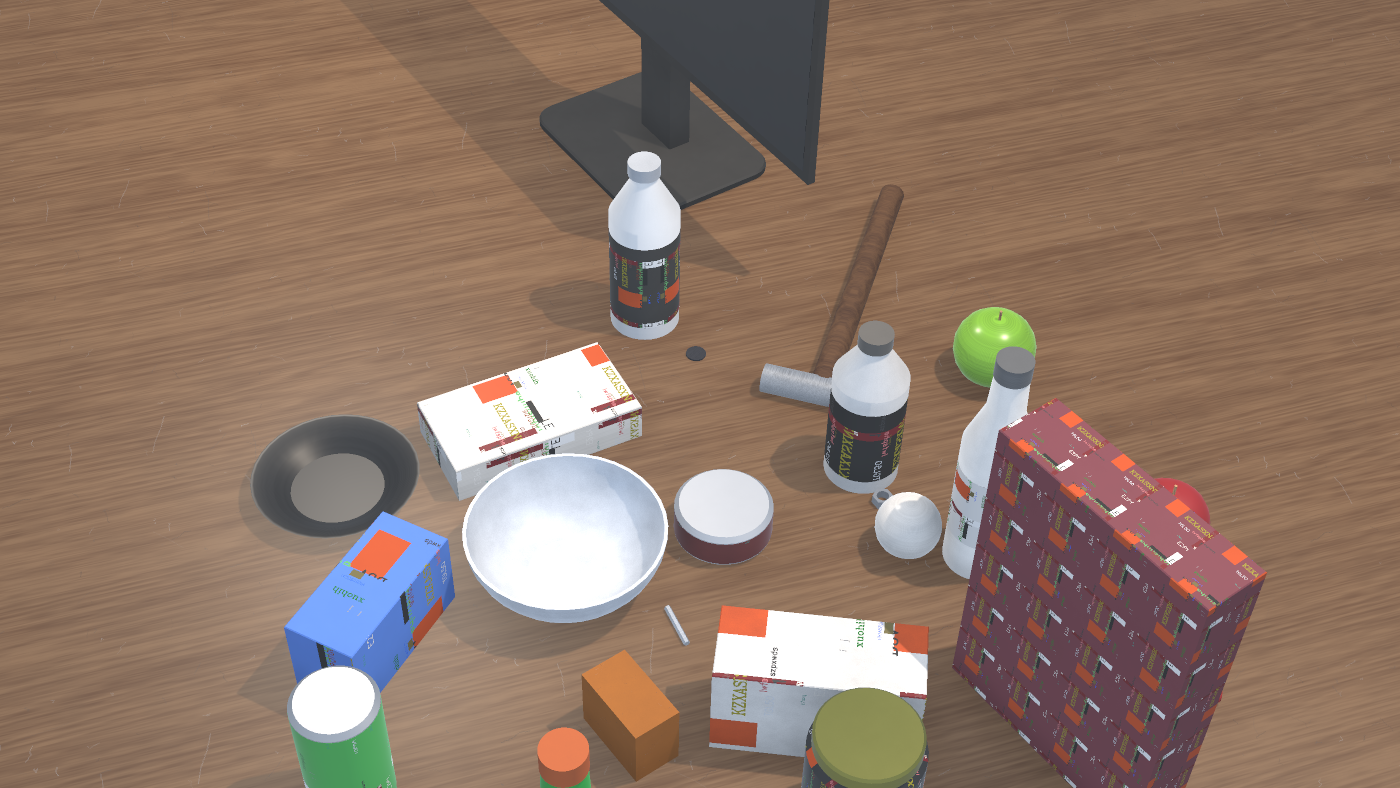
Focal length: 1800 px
Please report the distance between the lens and the monitor at x=732, y=68.
A) 0.87 m
B) 1.72 m
B) 1.72 m
Please report the distance between the lens and pixel x=1079, y=346.
A) 0.80 m
B) 3.74 m
C) 8.09 m
D) 1.73 m
D) 1.73 m
Please report the distance between the lens and the block at x=630, y=715.
A) 1.99 m
B) 2.93 m
C) 1.35 m
D) 0.92 m
C) 1.35 m
Please report the distance between the lens and the box at x=529, y=417.
A) 0.68 m
B) 1.04 m
C) 1.60 m
C) 1.60 m
Please report the distance between the lens and the can at x=340, y=730.
A) 1.86 m
B) 1.26 m
B) 1.26 m
Please report the distance between the lens and pixel x=618, y=727.
A) 1.36 m
B) 2.80 m
A) 1.36 m
Please tell me whether pixel x=971, y=631 or pixel x=633, y=312 is farther from the camera.
A) pixel x=633, y=312
B) pixel x=971, y=631
A) pixel x=633, y=312
